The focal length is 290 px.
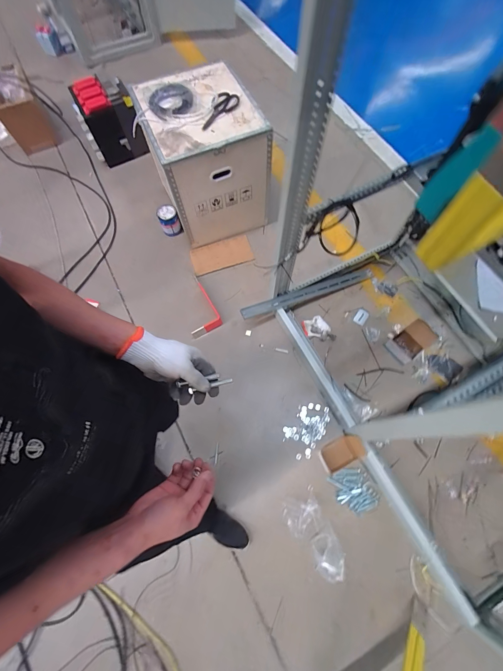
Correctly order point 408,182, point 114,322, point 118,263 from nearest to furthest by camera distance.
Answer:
1. point 114,322
2. point 408,182
3. point 118,263

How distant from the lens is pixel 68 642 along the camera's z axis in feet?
3.340

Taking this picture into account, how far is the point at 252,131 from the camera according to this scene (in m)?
1.103

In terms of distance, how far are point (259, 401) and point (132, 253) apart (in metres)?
1.087

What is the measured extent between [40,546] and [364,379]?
1272mm

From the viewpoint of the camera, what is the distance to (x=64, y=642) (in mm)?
1018

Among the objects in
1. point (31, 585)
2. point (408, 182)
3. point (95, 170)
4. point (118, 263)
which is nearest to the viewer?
point (31, 585)

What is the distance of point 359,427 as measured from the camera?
1.119 meters

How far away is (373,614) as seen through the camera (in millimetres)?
1053

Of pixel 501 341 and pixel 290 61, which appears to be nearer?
pixel 501 341

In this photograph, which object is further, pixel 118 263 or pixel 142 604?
pixel 118 263

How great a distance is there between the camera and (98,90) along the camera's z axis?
1579mm

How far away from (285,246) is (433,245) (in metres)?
0.527

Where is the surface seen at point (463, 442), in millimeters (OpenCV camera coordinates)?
(868, 438, 1194)

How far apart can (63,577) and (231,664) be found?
112.6cm

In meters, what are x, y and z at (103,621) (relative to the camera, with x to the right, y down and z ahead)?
(-0.527, 1.013, 1.034)

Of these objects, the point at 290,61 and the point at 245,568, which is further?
the point at 290,61

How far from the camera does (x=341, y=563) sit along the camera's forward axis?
107.5 cm

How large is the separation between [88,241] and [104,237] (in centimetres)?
11.8

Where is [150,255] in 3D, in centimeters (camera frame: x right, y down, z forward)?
(-56.3, -44.7, 162.4)

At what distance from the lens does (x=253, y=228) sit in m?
1.571

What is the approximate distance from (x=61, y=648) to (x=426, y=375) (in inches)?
67.60

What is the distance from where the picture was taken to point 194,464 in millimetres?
436
